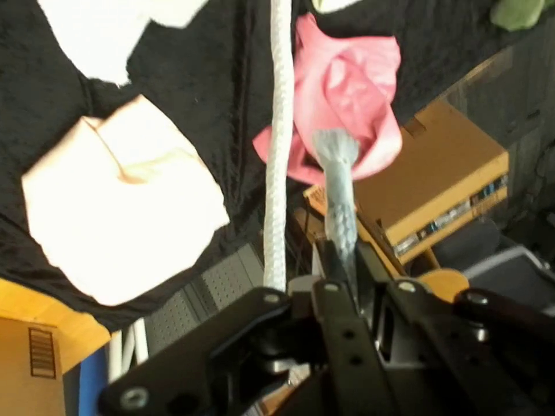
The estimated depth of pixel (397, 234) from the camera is 104.8 cm.
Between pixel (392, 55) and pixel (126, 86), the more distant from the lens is pixel (392, 55).
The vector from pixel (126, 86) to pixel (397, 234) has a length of 78.7 cm.
